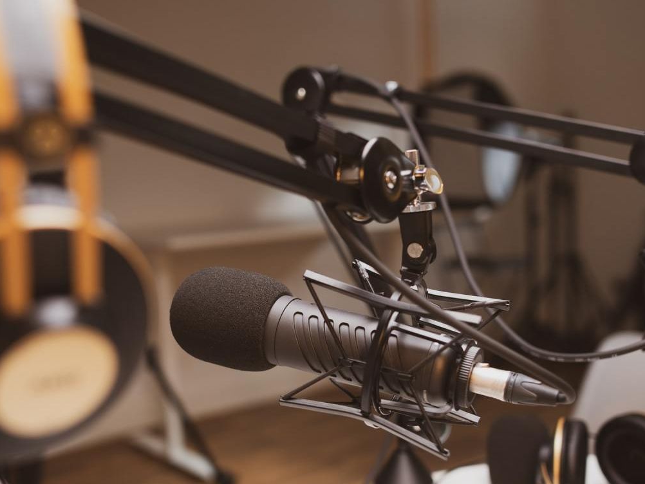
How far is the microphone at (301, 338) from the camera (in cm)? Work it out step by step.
Opposite edges: (171, 303), (565, 402)
Physical span parallel to the image plane ≈ 27.9 cm
Span in the image = √((565 - 171)² + (402 - 303)²) = 406 px
Focal length ≈ 730 px
Depth = focal length × physical span / span in the image = 730 × 27.9 / 406 = 50.2 cm
